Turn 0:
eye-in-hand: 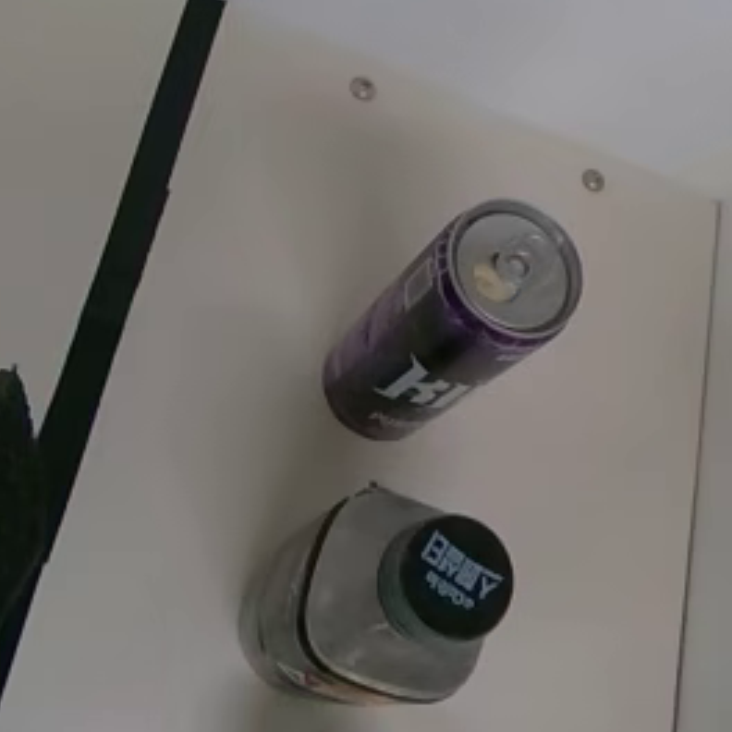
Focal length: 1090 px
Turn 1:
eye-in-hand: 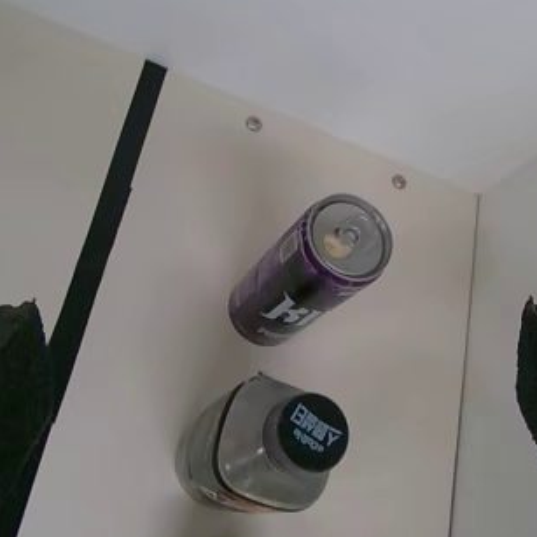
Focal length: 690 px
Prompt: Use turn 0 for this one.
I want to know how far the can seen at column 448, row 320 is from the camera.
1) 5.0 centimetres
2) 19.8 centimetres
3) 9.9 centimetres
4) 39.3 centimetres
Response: 4) 39.3 centimetres

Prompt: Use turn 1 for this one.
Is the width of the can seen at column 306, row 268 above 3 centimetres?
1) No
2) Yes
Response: 2) Yes

